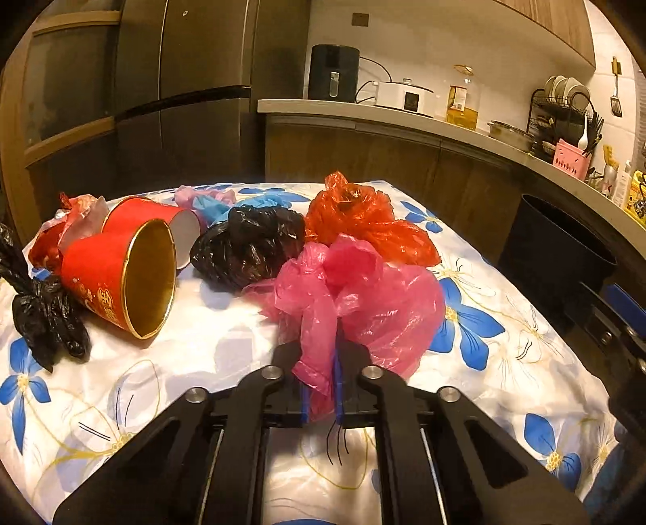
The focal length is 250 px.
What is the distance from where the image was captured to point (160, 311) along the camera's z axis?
0.153 meters

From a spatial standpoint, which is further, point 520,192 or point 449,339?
point 520,192

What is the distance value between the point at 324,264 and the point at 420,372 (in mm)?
94

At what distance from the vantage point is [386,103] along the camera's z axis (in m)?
0.868

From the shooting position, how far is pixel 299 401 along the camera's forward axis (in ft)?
0.233

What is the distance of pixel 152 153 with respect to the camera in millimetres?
765

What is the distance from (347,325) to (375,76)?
1369 mm

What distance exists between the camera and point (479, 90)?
0.776 meters

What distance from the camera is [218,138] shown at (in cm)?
70.3

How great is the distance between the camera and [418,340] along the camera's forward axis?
120 millimetres

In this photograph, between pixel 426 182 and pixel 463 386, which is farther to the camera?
pixel 426 182

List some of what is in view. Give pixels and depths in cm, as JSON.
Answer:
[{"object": "black bag", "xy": [249, 246], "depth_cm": 16.4}, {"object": "pink plastic bag", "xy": [364, 298], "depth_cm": 11.9}, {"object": "red plastic bag", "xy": [364, 223], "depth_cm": 20.8}]

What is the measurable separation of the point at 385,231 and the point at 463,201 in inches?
30.04

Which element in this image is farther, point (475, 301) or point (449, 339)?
point (475, 301)

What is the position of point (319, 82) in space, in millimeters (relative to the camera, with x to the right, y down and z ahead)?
(-8, -793, 880)

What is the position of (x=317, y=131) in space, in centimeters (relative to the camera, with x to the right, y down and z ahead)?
(-1.3, -45.2, 76.8)

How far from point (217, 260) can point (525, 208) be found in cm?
41.9

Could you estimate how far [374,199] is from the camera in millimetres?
214
